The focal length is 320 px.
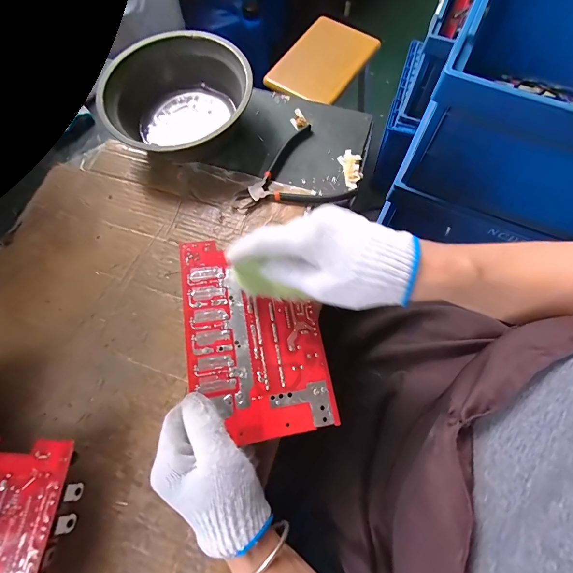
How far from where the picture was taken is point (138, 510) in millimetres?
305

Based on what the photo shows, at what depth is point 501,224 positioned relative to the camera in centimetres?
58.2

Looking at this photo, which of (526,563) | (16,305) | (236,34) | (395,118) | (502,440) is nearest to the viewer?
(526,563)

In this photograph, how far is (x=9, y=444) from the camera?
309 millimetres

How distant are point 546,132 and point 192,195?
0.464m

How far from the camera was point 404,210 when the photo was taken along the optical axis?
0.650m

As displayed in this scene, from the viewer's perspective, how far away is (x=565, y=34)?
0.580 metres

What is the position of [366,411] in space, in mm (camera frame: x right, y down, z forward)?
(105, 163, 413)

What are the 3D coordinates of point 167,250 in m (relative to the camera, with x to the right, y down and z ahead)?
(-0.145, -0.044, 0.388)

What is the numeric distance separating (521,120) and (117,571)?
0.666 metres

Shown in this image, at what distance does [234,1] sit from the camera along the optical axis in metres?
1.093

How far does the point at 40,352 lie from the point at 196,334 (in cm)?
20.1

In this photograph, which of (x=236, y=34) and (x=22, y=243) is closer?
(x=22, y=243)

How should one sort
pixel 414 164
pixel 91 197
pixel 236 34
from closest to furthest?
1. pixel 91 197
2. pixel 414 164
3. pixel 236 34

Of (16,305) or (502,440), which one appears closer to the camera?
(502,440)

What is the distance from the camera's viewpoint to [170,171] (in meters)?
0.422

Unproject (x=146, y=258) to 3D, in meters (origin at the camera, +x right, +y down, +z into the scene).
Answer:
(-0.170, -0.034, 0.386)

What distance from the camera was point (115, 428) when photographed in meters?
0.326

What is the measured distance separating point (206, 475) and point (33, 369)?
24.9 centimetres

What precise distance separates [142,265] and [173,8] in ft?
2.658

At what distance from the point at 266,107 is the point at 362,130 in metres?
0.140

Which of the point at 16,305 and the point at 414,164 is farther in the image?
the point at 414,164

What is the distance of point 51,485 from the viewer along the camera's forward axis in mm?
272
